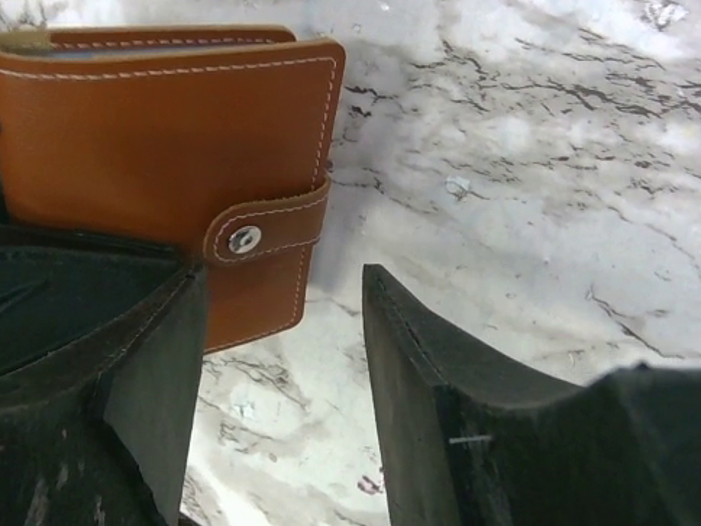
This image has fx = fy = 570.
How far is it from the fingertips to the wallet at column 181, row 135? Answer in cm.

4.6cm.

